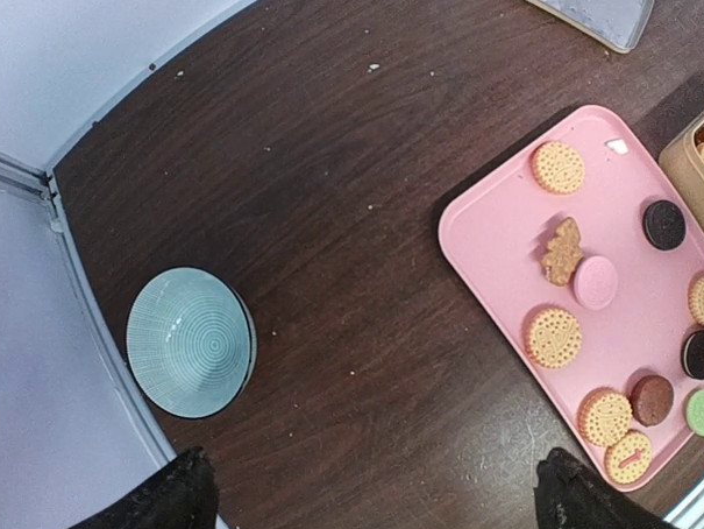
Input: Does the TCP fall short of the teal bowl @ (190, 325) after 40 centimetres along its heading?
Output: nope
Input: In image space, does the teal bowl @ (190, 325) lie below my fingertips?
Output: nope
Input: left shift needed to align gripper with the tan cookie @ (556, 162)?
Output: nope
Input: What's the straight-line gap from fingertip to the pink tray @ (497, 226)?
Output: 25.2 centimetres
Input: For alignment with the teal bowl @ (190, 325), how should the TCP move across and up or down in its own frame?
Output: 15.0 centimetres left / 7.2 centimetres down
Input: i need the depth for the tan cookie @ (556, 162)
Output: 29.8 centimetres
